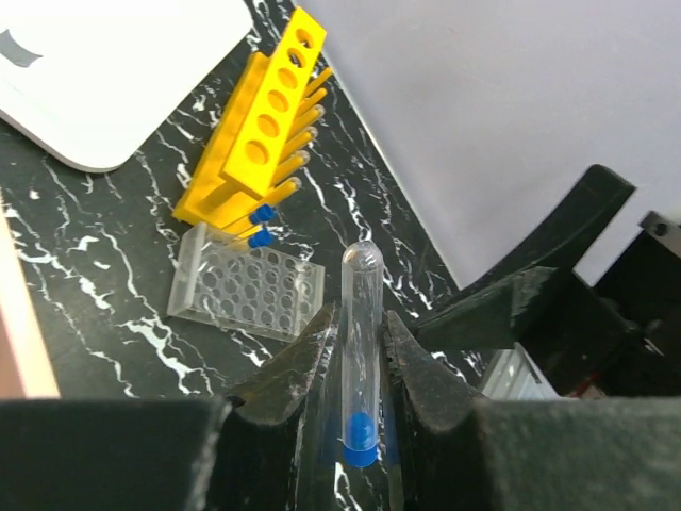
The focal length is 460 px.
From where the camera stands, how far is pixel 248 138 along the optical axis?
14.84 inches

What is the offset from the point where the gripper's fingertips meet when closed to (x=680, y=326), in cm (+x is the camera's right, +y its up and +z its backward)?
(13.1, -0.8, -2.7)

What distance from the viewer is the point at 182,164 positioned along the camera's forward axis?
43.6cm

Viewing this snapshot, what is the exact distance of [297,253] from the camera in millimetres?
494

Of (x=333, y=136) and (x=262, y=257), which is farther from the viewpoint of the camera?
(x=333, y=136)

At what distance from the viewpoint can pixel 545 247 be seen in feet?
0.666

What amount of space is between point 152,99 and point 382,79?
0.326 meters

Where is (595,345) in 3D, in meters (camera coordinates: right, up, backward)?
(0.119, -0.042, -0.207)

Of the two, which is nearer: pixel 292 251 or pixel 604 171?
pixel 604 171

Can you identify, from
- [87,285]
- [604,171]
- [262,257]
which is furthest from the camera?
[262,257]

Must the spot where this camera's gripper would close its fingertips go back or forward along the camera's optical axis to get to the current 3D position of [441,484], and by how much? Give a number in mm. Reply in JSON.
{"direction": "back", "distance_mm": 106}

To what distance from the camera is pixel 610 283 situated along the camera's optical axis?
215 mm

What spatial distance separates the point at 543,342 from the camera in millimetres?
231

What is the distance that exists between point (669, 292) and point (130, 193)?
0.386 metres

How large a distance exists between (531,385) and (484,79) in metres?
0.482

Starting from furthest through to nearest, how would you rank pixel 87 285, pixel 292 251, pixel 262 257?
pixel 292 251
pixel 262 257
pixel 87 285

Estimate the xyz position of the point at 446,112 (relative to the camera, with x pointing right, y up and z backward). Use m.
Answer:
(0.142, 0.190, -0.606)

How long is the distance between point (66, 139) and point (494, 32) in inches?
18.16

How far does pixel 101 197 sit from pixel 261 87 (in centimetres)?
16.0

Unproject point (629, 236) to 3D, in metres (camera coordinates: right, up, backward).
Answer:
(0.354, 0.023, -0.541)

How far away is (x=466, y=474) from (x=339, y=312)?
0.350 feet

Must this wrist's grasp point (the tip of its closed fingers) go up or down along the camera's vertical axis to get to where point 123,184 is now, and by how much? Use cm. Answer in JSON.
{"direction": "up", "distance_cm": 7.9}

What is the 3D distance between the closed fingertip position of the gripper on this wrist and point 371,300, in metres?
0.017

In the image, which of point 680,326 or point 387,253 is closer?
point 680,326

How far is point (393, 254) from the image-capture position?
23.54 inches

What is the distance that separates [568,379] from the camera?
0.711 ft

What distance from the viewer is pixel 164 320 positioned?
1.254ft
